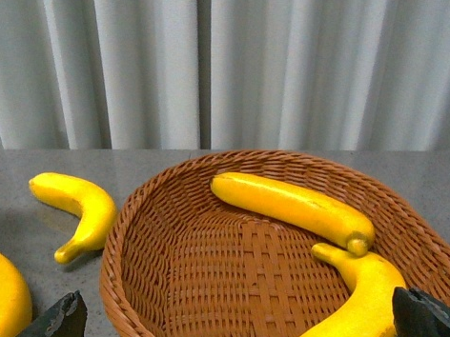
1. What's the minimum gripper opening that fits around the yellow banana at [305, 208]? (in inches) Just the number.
1.5
